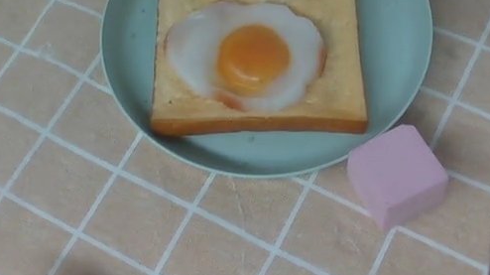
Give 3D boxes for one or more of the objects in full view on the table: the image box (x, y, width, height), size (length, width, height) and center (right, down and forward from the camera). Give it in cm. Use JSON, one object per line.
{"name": "pink block", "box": [347, 125, 101, 105], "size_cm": [3.9, 3.7, 3.5], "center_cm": [7.5, 2.3, 46.4]}

